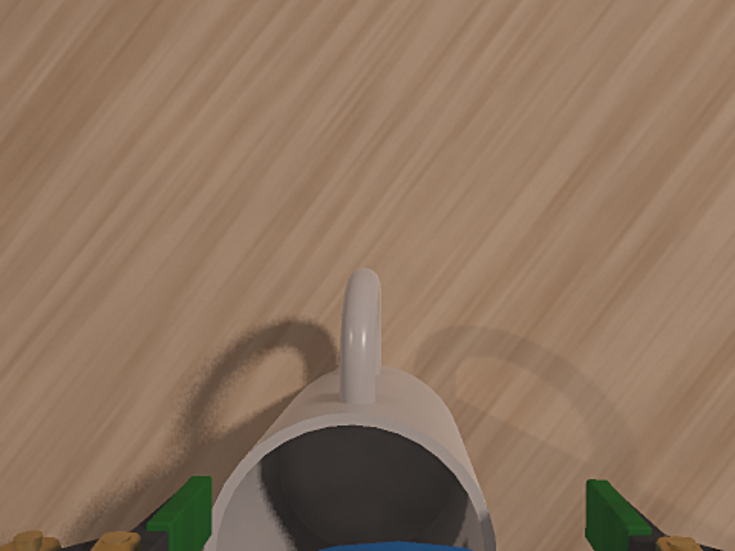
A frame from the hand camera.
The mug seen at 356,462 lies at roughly 24.7 centimetres from the camera.
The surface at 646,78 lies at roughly 24.5 centimetres from the camera.
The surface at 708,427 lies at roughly 24.5 centimetres from the camera.
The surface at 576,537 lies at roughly 24.7 centimetres from the camera.
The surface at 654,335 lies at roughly 24.5 centimetres from the camera.
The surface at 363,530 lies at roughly 24.7 centimetres from the camera.
